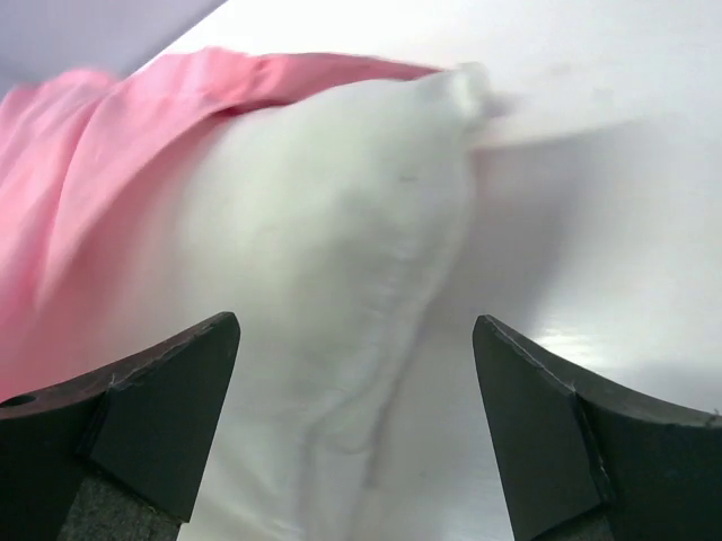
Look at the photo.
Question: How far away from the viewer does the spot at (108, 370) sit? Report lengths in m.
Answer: 0.094 metres

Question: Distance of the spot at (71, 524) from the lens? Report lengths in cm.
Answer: 7.2 centimetres

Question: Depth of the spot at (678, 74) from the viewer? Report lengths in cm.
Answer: 25.2 centimetres

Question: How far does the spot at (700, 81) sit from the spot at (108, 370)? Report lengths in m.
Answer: 0.311 metres

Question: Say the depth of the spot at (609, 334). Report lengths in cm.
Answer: 24.5 centimetres

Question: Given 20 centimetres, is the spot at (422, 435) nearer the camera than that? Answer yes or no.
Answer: no

